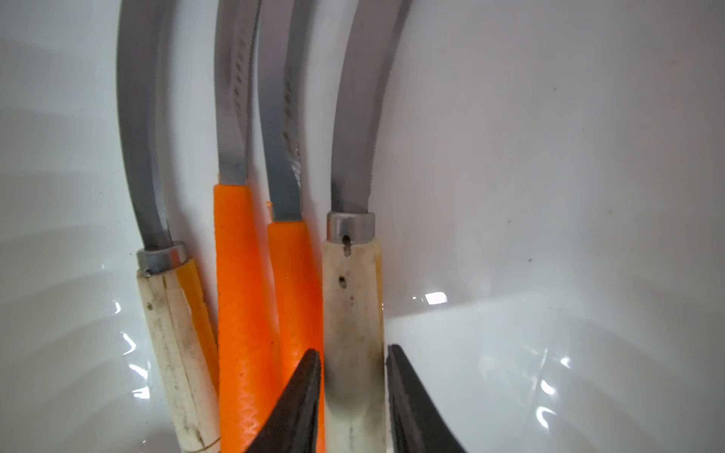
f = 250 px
- the pale wooden-handled sickle located at (351, 298) from gripper fingertips: 0.033 meters.
- forward gap from the jaw tips along the gripper's axis to the white plastic tray located at (549, 196): 0.021 meters.
- the white plastic tray located at (549, 196) left or right of hand: Right.
